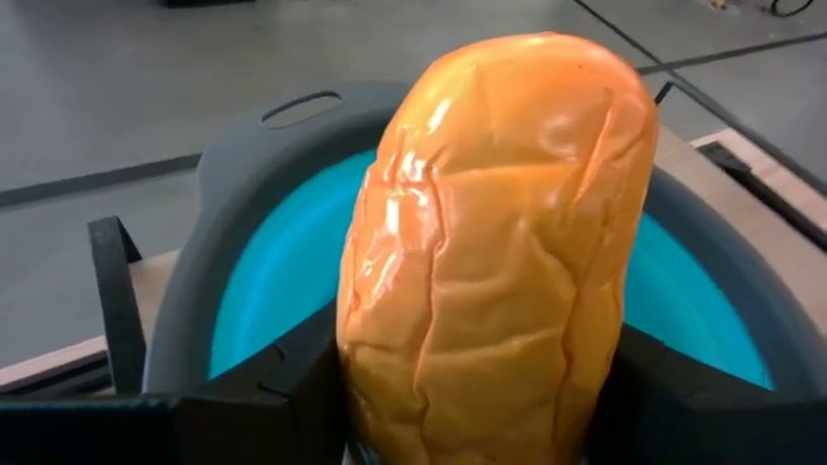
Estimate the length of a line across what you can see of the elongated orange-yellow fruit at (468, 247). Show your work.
Physical span ≈ 4.8 cm
Edges: (351, 225), (623, 277)
Span in the image = sqrt((623 - 351)^2 + (277 - 225)^2) = 277 px
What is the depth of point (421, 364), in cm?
6.7
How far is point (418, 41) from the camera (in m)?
2.277
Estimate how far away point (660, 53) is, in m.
2.635
